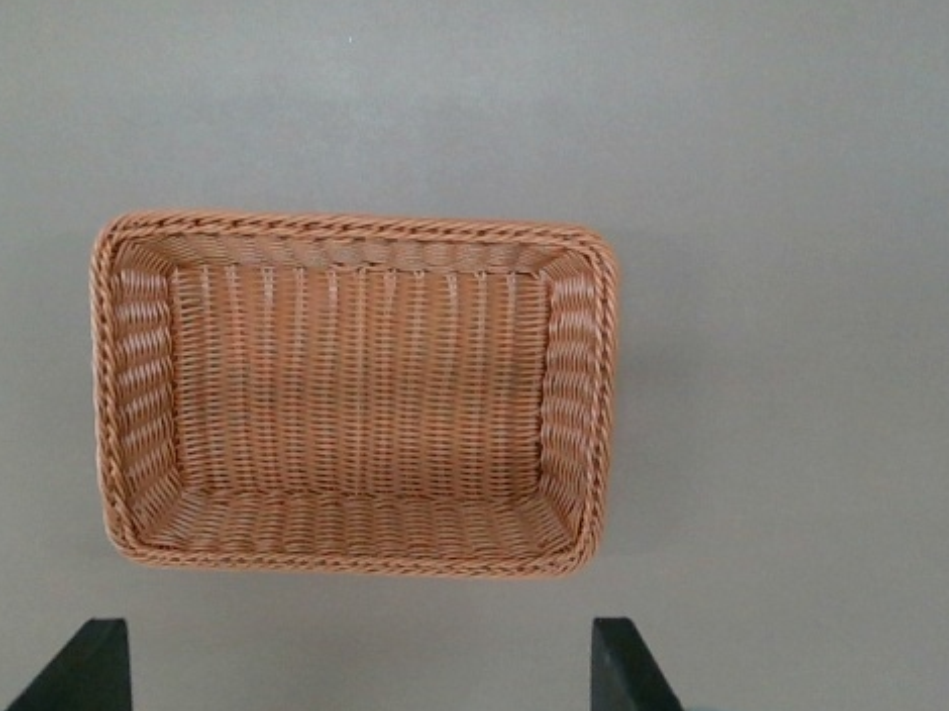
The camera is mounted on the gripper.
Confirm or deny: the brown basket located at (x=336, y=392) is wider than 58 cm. No
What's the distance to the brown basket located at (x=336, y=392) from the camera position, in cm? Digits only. 57.6
